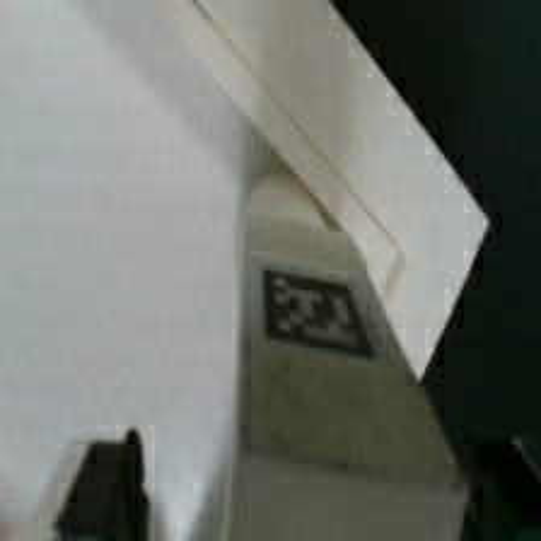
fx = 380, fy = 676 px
Q1. So how far is the leg seen at (327, 339) from the spot at pixel (30, 206)? A rough figure will do. Tell me briefly.
A1. It comes to 11 centimeters.

Q2. For this image, determine the depth of the leg seen at (327, 339). A rough figure will do. Tell me briefly.
A2. It's about 7 centimeters away.

Q3. Relative to the camera, is the spot at pixel (356, 271) farther off than the spot at pixel (421, 223)?
A3. nope

Q4. how far away is the spot at pixel (184, 196) from the camera in this shot
A rough figure will do. Tell me briefly.
A4. That's 13 centimeters.

